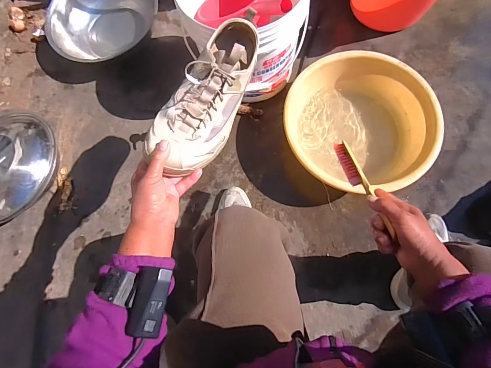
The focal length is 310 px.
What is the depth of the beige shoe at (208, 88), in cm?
47.5
